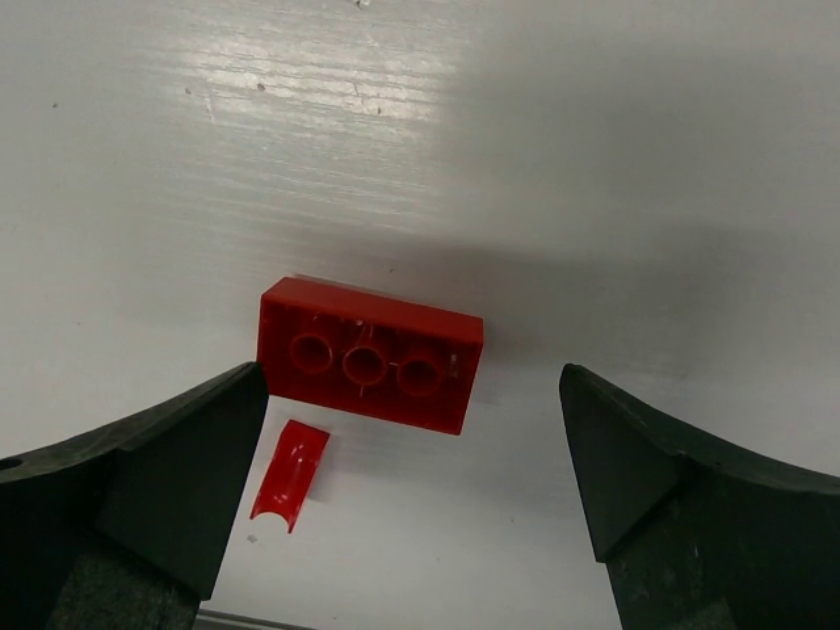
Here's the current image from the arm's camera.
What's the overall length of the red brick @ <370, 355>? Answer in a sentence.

My estimate is 2.5 inches.

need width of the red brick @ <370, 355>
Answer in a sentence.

It's about 1.4 inches across.

